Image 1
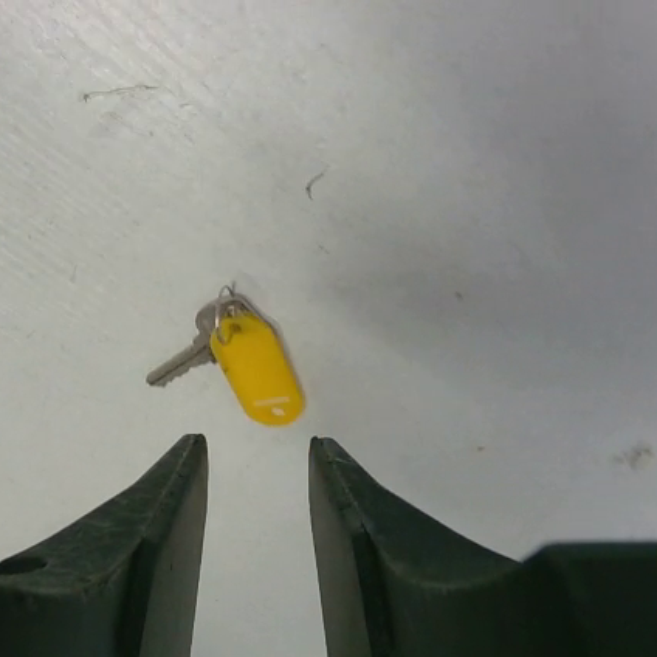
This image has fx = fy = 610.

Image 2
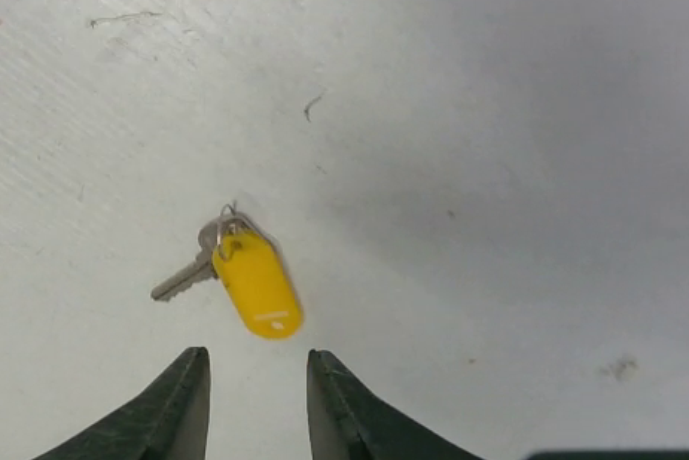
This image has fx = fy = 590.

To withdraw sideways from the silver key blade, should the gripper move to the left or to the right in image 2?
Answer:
Right
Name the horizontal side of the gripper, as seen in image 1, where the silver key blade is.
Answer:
Left
